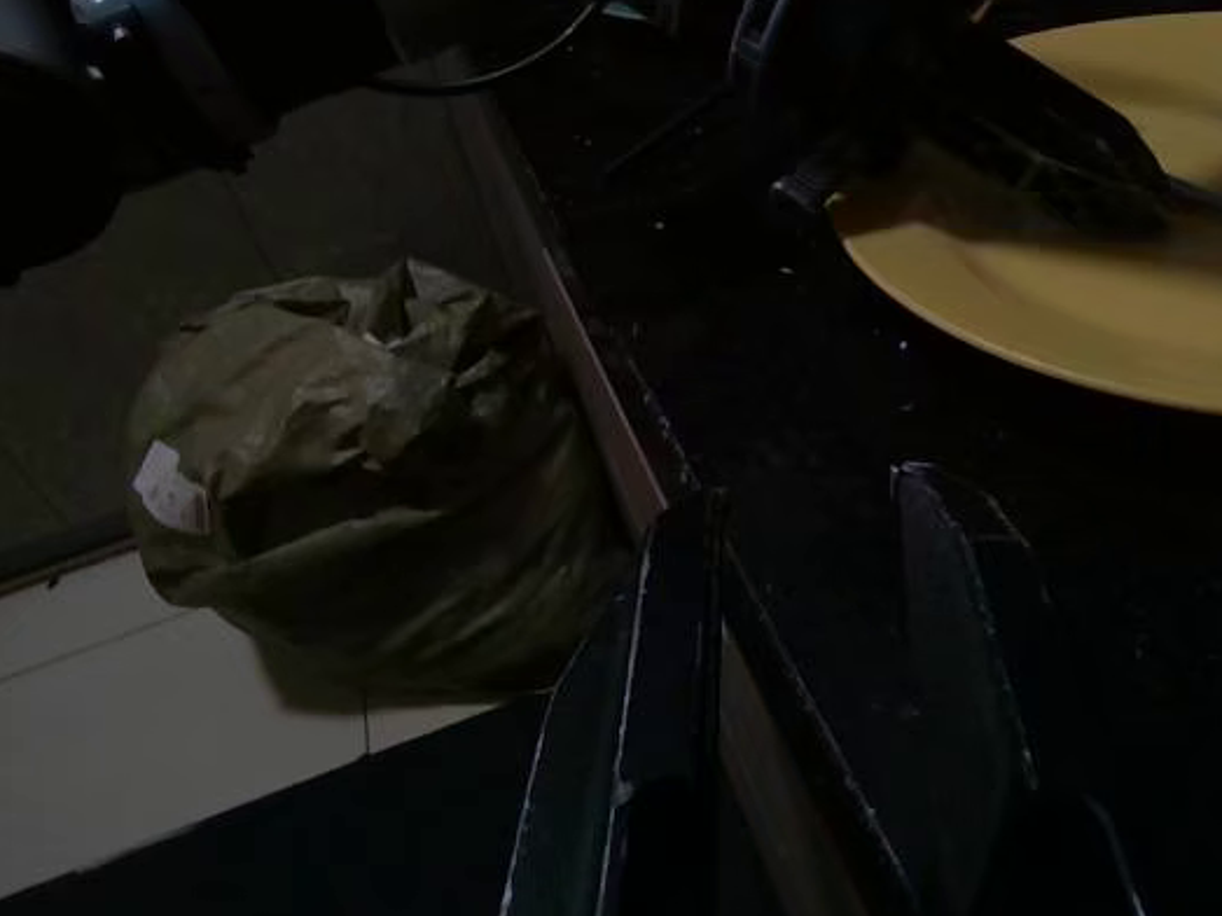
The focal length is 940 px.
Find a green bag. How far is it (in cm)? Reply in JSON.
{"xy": [370, 477], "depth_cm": 95.0}
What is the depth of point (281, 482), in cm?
93.3
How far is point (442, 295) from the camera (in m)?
1.09
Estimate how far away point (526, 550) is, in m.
1.06
